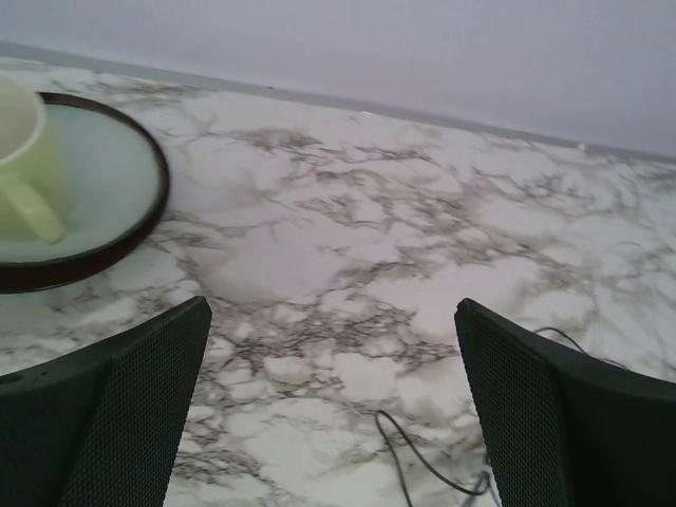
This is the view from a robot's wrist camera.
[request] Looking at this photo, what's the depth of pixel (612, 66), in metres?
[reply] 0.566 m
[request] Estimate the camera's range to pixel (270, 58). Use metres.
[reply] 0.503 m
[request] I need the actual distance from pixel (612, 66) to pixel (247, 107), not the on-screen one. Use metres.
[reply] 0.500 m
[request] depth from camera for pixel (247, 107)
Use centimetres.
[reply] 48.1 cm
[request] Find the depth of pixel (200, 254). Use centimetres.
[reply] 36.7 cm
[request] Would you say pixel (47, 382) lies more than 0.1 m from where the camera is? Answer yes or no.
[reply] no
